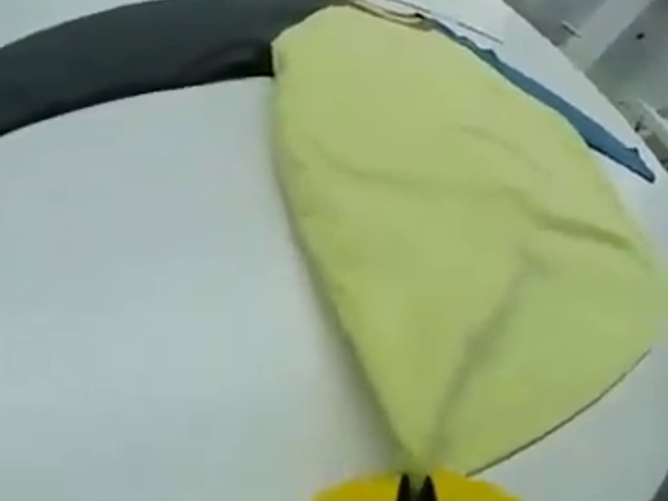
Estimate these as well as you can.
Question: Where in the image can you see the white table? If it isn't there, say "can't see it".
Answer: (75,353)

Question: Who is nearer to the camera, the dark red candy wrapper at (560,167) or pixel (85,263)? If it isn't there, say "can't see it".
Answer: can't see it

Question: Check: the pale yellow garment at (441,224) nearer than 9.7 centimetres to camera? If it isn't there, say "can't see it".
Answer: no

